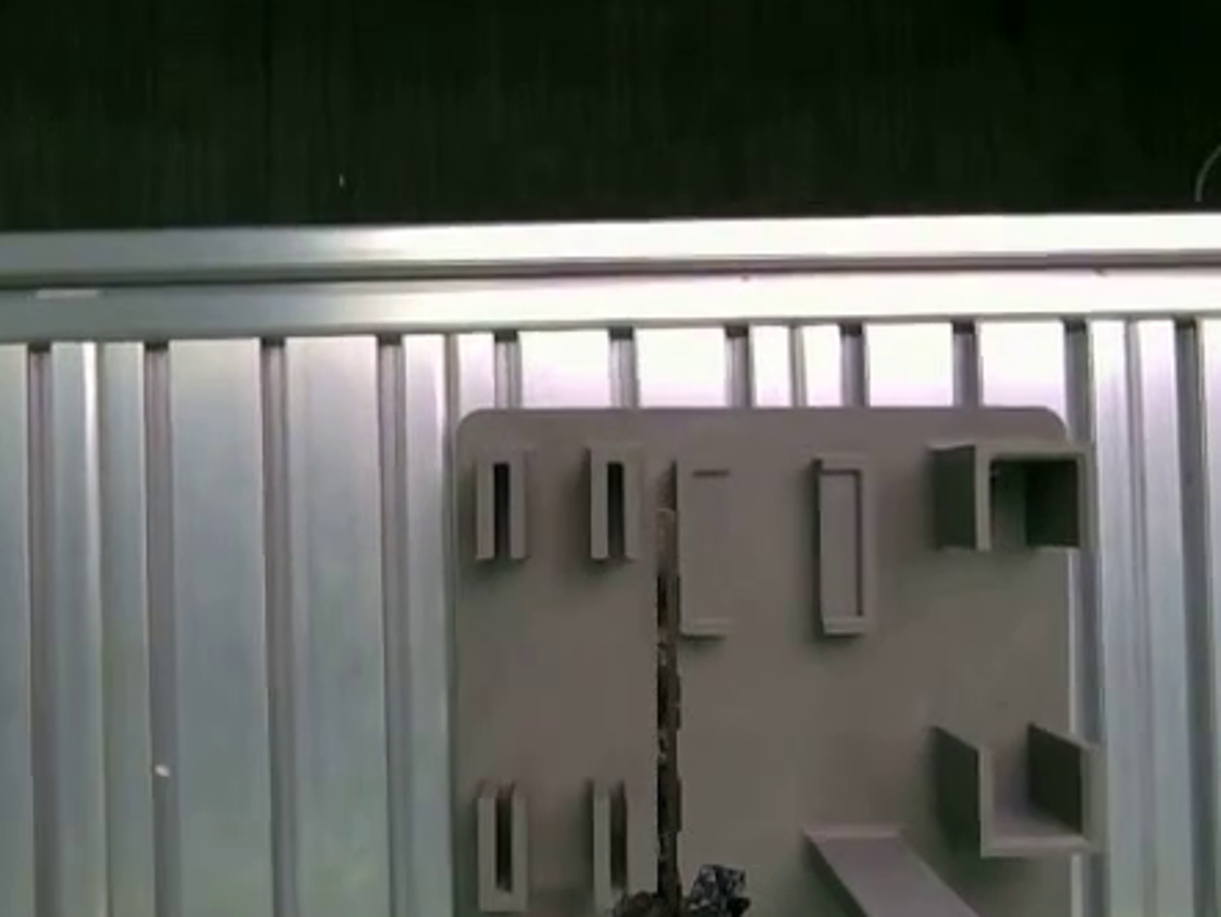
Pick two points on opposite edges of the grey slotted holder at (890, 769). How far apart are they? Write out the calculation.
True size: about 20.8 cm
Opposite edges: (454, 729), (1067, 729)
Apparent size = 1067 - 454 = 613 px
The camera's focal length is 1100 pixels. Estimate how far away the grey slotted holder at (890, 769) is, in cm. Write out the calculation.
Distance = focal length * true size / apparent size = 1100 * 20.8 / 613 = 37.3 cm
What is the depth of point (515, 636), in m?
0.367
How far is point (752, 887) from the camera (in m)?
0.367
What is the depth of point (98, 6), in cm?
117.3
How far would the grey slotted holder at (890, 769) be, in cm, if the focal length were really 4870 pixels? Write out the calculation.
Distance = focal length * true size / apparent size = 4870 * 20.8 / 613 = 165.2 cm
